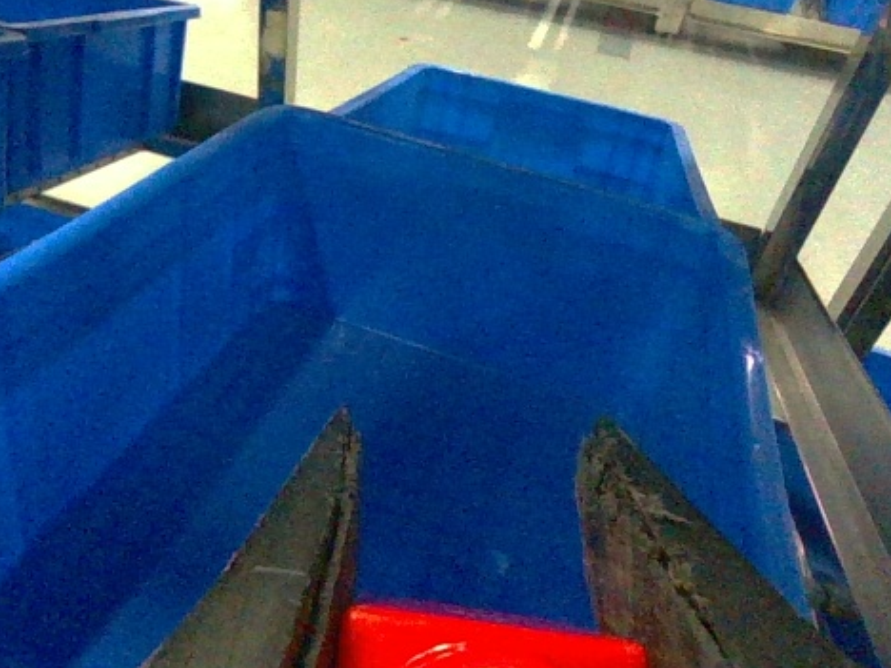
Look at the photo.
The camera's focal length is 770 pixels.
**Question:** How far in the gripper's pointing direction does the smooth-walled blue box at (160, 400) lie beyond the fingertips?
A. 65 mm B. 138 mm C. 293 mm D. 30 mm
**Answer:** C.

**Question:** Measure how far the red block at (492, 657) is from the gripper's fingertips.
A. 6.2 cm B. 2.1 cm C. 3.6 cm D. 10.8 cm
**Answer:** C.

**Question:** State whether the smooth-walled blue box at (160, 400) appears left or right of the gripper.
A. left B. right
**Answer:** A.

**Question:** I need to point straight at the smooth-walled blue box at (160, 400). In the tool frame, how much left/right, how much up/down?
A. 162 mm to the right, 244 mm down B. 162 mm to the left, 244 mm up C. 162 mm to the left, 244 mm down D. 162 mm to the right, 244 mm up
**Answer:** C.

